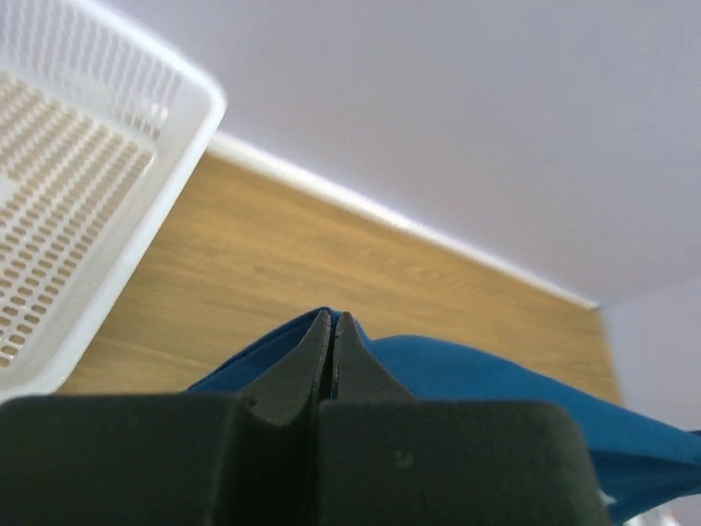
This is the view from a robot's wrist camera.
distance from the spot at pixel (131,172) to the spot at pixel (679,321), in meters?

0.943 meters

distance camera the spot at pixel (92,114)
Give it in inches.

17.5 inches

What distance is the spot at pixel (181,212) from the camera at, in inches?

18.5 inches

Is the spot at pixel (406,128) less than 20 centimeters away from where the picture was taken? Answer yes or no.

No

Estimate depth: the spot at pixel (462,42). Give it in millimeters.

422 millimeters

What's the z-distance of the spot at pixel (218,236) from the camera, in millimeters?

483 millimeters

